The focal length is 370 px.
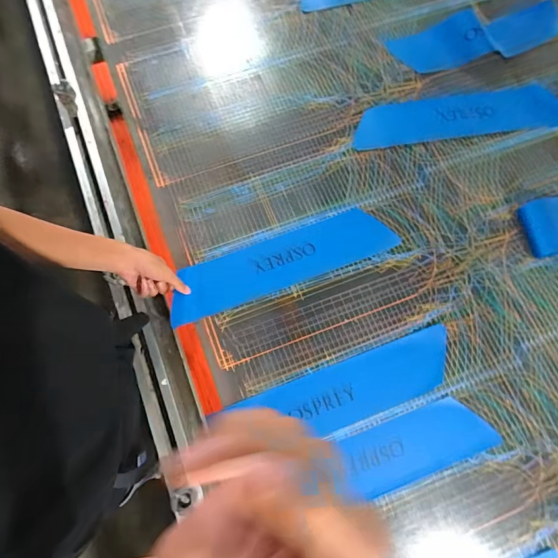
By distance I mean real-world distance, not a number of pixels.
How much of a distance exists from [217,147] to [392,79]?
1.478 ft

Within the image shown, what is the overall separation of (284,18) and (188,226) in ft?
1.949

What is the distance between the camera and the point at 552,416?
688mm

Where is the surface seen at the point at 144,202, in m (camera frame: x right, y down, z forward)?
(-0.386, -0.218, 1.039)

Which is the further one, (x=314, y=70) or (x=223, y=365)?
(x=314, y=70)

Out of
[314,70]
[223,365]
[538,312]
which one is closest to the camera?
[223,365]

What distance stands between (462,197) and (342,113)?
0.321 meters

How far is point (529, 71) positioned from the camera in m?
0.951

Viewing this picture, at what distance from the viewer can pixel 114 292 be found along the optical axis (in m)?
0.652

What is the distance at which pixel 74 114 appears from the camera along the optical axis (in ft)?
2.481

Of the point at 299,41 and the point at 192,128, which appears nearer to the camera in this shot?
the point at 192,128

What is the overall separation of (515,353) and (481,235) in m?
0.244

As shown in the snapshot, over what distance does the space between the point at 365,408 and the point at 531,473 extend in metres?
0.306

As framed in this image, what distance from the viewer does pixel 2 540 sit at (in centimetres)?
22.7

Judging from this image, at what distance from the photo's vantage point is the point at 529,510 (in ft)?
2.102

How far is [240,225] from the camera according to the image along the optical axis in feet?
2.465

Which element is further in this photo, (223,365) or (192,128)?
(192,128)

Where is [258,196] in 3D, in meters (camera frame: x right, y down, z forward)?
(-0.045, -0.170, 0.773)

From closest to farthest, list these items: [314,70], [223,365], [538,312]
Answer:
[223,365] < [538,312] < [314,70]

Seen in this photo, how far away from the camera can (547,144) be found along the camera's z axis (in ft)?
2.881

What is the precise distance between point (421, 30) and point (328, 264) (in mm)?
691

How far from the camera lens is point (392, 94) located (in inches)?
34.82

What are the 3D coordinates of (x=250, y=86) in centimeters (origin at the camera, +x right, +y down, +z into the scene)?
(-6.6, -44.1, 85.4)
